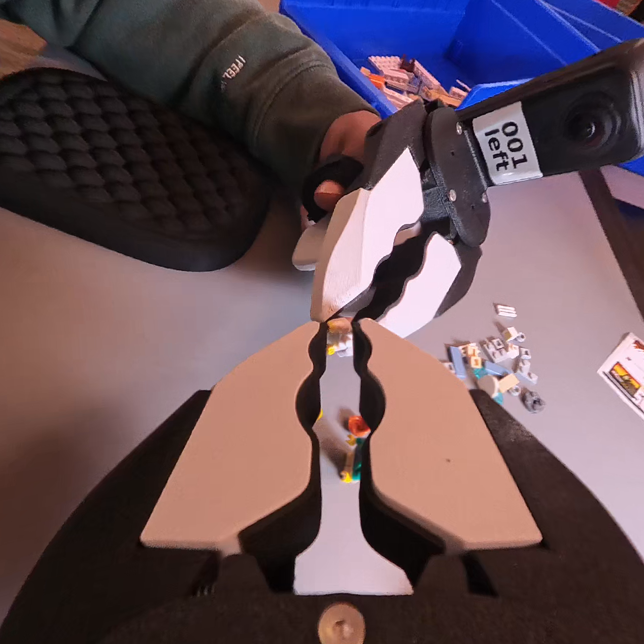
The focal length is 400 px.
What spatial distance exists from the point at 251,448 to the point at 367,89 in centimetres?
34.9

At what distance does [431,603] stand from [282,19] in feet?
1.086

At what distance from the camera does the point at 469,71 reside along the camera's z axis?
546 mm

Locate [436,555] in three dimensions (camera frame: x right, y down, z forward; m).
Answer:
(0.019, 0.038, 0.061)

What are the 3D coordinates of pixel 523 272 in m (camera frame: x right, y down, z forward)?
(0.188, -0.044, 0.361)

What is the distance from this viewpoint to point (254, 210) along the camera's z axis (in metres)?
0.283

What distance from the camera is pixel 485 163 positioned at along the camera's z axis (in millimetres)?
228

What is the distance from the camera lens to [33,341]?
20.9 centimetres

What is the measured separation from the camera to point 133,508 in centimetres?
6.8

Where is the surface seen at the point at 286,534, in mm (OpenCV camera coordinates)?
(-6, 38, 67)

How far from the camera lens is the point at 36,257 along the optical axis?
0.769 ft

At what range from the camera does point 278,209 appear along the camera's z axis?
0.311 m

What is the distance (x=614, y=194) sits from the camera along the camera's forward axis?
0.507 m

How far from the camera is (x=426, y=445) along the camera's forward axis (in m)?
0.078
